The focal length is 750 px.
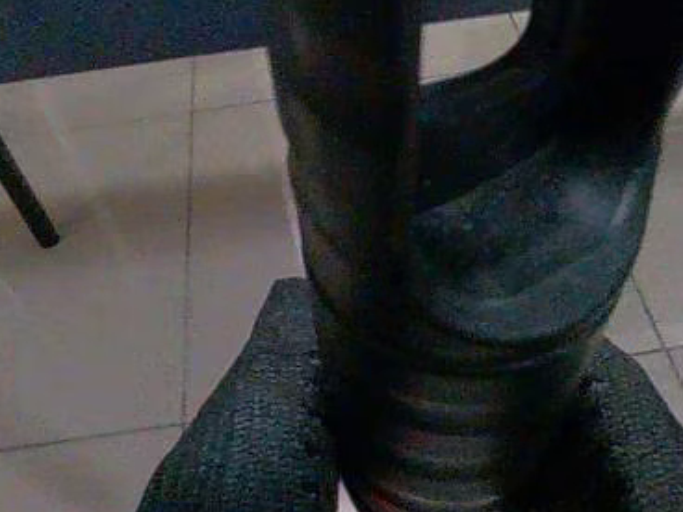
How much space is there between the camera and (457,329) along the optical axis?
0.06m

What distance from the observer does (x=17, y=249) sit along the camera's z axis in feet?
3.33

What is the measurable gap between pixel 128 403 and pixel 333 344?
85.1 centimetres

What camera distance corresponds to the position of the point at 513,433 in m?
0.07

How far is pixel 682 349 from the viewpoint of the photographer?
2.697 ft

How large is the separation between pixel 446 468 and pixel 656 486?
1.8cm

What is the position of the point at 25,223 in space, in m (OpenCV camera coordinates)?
(-0.432, -0.045, 1.042)

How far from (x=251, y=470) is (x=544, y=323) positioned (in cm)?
2.7

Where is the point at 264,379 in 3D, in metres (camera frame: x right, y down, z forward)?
(-0.008, 0.012, 0.074)

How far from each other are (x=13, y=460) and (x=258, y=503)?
0.88 meters

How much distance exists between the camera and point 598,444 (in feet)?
0.23

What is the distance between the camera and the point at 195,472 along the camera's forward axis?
64mm

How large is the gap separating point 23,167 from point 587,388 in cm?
115.4

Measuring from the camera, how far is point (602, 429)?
69 mm

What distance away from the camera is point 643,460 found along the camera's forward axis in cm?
6.5

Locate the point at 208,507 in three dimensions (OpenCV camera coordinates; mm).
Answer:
(-11, 20, 61)

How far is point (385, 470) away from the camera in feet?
0.24
